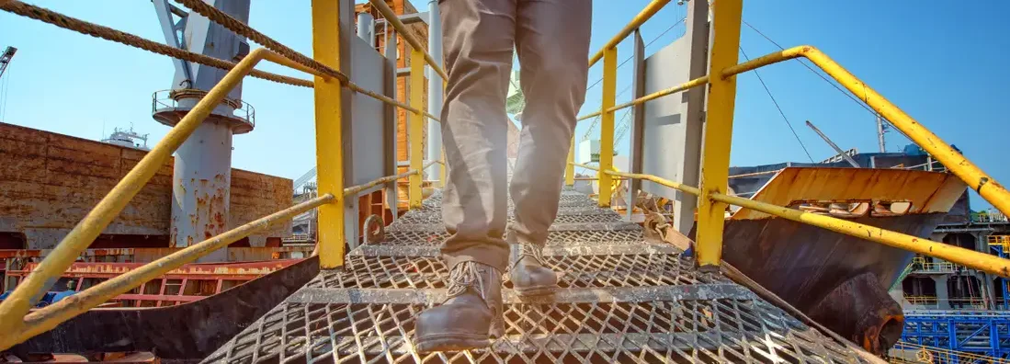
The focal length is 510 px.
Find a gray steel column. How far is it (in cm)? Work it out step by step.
Pixel: (391, 119)
Opposite edges: (387, 22), (393, 221)
Size in pixels = sqrt((393 - 387)^2 + (221 - 22)^2) = 199 px
Actual size ≈ 100.9 cm
Depth = focal length * actual size / size in pixels = 510 * 100.9 / 199 = 258.6 cm
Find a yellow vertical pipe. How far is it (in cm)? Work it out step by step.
Pixel: (607, 124)
Opposite edges: (605, 205), (611, 48)
Size in pixels = sqrt((611 - 605)^2 + (205 - 48)^2) = 157 px
Actual size ≈ 94.0 cm
Depth = focal length * actual size / size in pixels = 510 * 94.0 / 157 = 305.4 cm
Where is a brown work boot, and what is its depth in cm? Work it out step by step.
Pixel: (463, 312)
Opposite edges: (426, 352), (498, 271)
Size in pixels = sqrt((498 - 426)^2 + (352 - 271)^2) = 108 px
Actual size ≈ 26.0 cm
Depth = focal length * actual size / size in pixels = 510 * 26.0 / 108 = 122.8 cm
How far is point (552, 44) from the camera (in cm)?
146.9
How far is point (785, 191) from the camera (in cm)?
328.6
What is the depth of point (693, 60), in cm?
205.9
